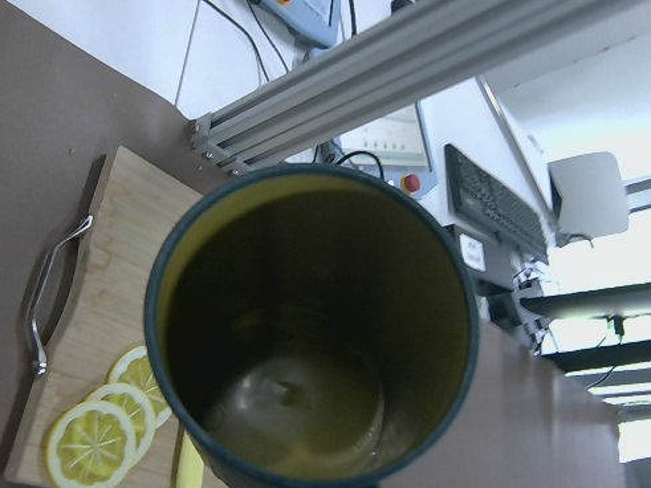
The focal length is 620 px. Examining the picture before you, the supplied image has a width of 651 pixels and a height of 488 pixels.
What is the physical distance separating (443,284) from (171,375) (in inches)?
2.58

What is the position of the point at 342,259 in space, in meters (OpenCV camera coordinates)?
(0.005, 0.004, 0.166)

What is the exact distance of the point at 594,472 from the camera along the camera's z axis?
3.892ft

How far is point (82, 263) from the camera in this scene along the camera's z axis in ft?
1.383

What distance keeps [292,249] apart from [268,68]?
710 mm

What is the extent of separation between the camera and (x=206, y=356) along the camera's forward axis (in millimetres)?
182

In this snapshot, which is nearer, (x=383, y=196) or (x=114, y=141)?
(x=383, y=196)

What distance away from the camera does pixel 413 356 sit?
160mm

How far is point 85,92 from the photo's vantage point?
468mm

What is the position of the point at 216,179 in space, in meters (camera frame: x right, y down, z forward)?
(-0.098, -0.058, 0.551)

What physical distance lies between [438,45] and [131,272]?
0.268 metres

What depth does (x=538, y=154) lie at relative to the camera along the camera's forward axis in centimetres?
172.8

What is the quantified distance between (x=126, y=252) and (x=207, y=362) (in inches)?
11.40

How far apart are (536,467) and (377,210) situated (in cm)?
96.5

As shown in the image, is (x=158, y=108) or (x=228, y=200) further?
(x=158, y=108)

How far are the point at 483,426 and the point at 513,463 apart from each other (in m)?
0.102

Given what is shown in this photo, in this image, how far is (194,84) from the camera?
716 mm

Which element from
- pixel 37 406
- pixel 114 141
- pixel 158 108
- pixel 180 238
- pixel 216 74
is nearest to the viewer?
pixel 180 238

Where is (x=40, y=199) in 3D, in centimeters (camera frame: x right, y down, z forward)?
(-19.8, -3.1, 42.2)

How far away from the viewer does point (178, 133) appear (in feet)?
1.734

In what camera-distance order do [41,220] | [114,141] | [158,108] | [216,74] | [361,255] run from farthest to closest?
[216,74] > [158,108] > [114,141] > [41,220] > [361,255]

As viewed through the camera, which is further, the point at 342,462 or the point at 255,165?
the point at 255,165

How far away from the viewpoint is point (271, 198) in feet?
0.488
